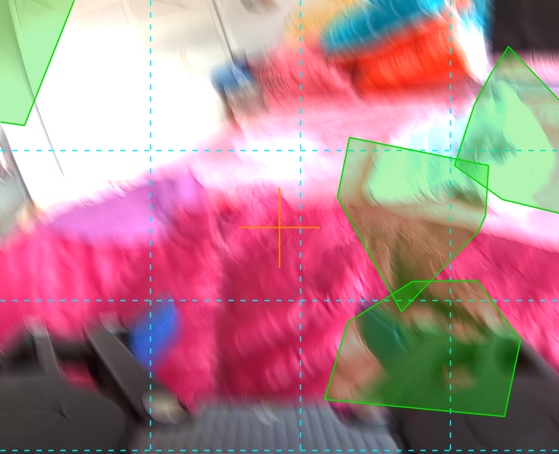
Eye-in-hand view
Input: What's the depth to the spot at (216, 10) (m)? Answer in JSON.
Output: {"result_m": 2.49}
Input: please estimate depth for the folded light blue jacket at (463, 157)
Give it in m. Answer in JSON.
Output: {"result_m": 0.34}
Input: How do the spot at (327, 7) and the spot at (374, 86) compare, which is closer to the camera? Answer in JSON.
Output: {"result": "spot at (374, 86)"}
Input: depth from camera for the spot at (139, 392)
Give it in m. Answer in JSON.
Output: {"result_m": 0.06}
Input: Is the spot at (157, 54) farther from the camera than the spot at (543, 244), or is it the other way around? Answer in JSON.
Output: {"result": "spot at (157, 54)"}
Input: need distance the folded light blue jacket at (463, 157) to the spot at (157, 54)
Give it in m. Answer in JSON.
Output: {"result_m": 2.61}
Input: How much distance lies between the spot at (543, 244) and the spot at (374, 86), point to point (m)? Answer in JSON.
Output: {"result_m": 1.07}
